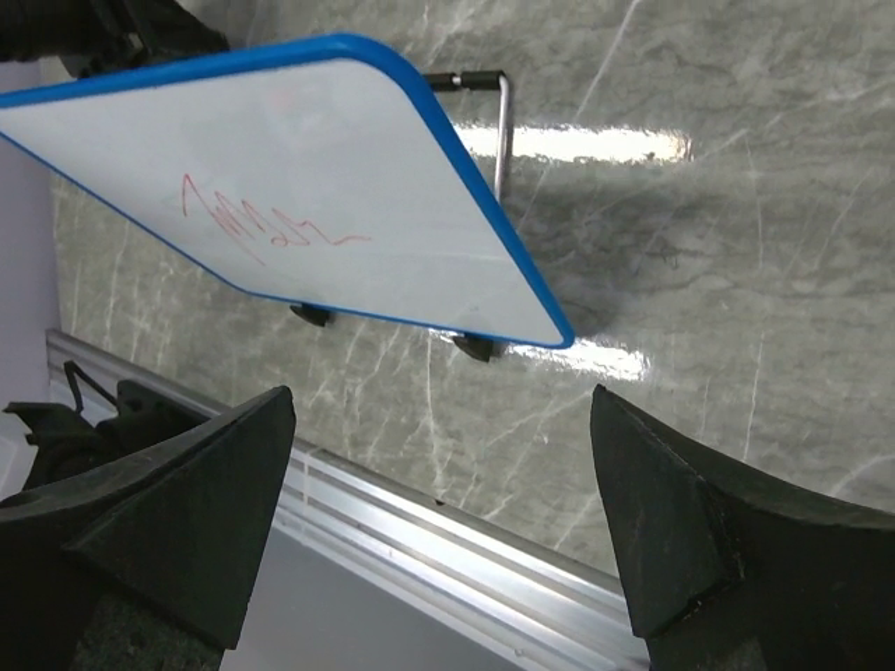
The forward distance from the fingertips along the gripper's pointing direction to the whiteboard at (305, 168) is 0.109 meters.
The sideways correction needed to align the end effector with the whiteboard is 0.057 meters left.
